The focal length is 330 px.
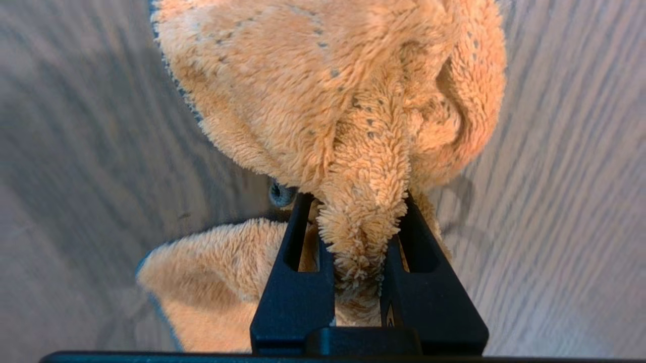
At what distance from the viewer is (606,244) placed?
0.607 ft

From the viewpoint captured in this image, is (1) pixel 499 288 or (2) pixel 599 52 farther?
(1) pixel 499 288

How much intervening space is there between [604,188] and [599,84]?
0.064m

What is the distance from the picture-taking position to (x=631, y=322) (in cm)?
21.8

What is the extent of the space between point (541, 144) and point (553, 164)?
15 mm

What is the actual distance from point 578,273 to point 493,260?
7.3 centimetres

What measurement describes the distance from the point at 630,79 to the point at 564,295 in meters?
0.145

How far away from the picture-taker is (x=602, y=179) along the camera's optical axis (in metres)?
0.158

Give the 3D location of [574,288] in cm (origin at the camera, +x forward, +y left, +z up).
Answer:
(20.3, -16.4, -7.0)

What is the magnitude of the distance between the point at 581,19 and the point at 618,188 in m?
0.099

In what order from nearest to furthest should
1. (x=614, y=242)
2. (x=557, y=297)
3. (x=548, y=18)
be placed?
(x=548, y=18) → (x=614, y=242) → (x=557, y=297)

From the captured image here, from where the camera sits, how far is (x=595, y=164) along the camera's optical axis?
151 millimetres

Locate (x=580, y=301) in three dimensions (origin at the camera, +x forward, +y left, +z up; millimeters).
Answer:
(209, -173, -80)

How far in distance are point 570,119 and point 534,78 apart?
31 millimetres

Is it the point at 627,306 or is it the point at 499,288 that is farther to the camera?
the point at 627,306

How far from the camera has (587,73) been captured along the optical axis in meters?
0.123

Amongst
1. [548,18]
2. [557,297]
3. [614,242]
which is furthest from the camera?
[557,297]

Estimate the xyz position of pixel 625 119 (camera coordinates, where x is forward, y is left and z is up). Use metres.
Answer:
(0.137, -0.133, 0.027)

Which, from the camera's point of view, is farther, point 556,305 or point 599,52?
point 556,305

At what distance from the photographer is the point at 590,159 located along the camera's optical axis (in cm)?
14.9

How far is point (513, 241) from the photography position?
16.8 centimetres

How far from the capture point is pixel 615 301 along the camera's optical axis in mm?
203

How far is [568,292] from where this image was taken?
8.04 inches
